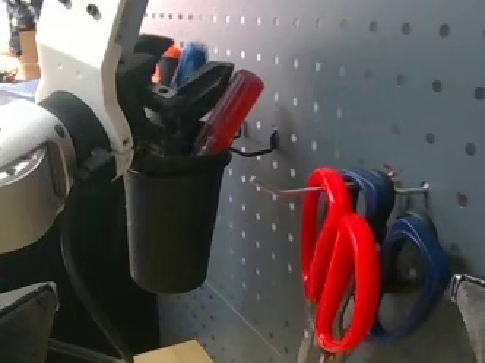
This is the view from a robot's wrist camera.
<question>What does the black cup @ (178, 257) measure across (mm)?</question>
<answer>61 mm</answer>
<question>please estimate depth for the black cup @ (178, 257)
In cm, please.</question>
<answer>40.6 cm</answer>
